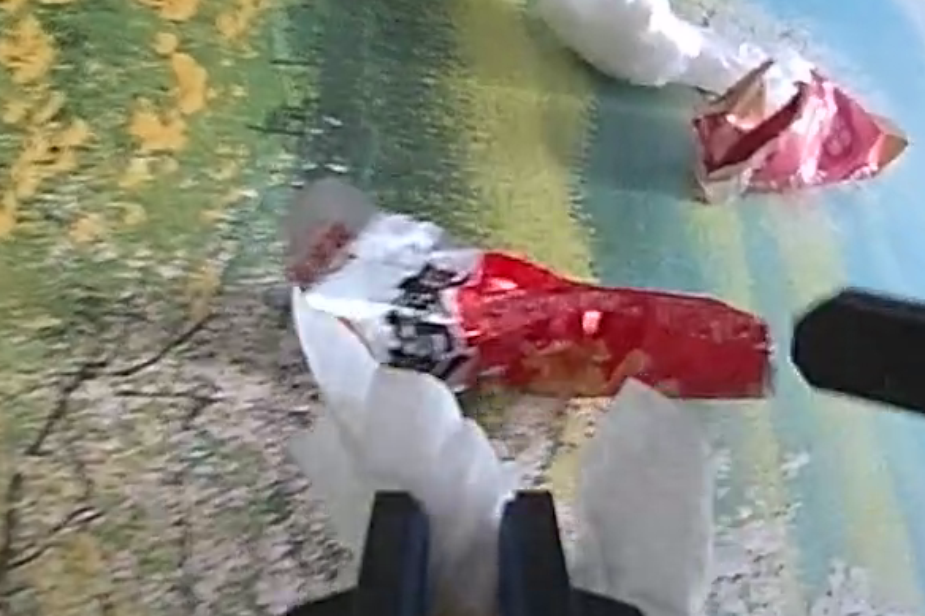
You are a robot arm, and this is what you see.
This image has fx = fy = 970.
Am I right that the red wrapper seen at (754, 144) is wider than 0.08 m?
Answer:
No
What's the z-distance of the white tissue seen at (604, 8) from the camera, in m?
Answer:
Close to 0.299 m.
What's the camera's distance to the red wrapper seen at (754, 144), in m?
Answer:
The red wrapper seen at (754, 144) sits about 0.275 m away.
